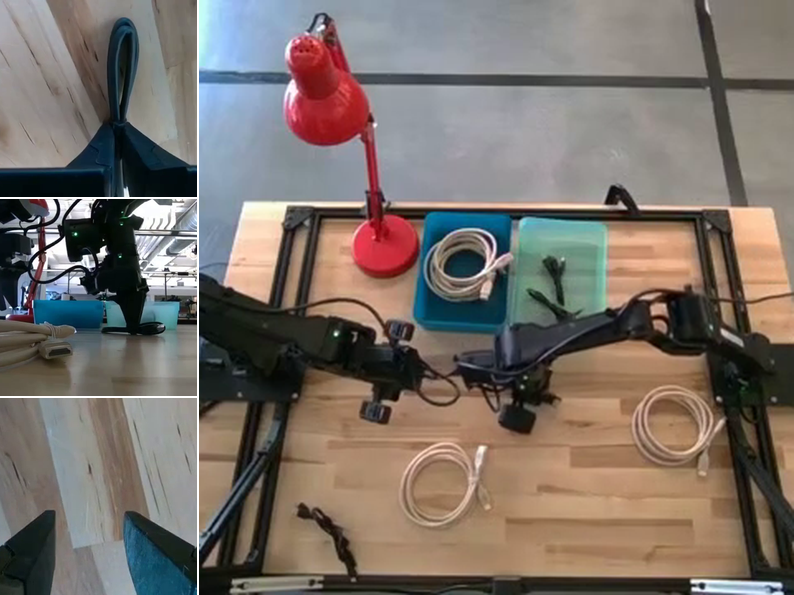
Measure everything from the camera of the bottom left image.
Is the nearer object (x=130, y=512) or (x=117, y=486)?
(x=130, y=512)

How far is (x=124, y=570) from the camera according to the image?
0.503ft

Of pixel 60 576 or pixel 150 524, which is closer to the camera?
pixel 150 524

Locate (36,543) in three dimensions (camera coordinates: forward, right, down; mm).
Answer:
(75, -17, 13)

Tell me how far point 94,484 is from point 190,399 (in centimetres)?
6.7

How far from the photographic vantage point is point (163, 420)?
147 mm

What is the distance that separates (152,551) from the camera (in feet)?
0.266

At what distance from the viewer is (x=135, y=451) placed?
0.149 meters

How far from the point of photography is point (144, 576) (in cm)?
8.8

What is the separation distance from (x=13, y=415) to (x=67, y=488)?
54mm

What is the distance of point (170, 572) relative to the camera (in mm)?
72

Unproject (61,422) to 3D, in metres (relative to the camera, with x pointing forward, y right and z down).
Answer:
(0.152, -0.021, -0.042)

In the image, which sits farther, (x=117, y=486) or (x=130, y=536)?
(x=117, y=486)

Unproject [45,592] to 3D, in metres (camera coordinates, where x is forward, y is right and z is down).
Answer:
(0.082, -0.016, 0.028)

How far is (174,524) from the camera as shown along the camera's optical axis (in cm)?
15.0

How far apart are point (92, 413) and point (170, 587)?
0.106m

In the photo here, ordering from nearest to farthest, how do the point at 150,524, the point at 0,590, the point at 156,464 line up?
1. the point at 0,590
2. the point at 150,524
3. the point at 156,464

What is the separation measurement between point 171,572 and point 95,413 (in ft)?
0.340

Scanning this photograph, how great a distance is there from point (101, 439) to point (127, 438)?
14mm

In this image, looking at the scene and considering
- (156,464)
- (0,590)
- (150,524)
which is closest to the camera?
(0,590)

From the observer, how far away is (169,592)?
0.073 metres

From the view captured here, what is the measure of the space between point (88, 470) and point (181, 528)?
2.24 inches

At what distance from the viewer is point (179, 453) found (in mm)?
147
